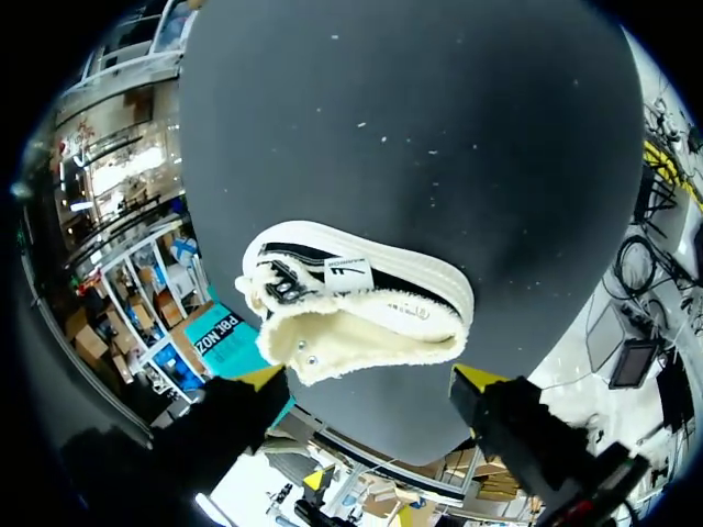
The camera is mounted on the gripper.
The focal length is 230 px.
The shoe seen at <345, 302> is approximately 12.3 centimetres in width.
In this image, the depth of the shoe seen at <345, 302> is roughly 15.2 centimetres.
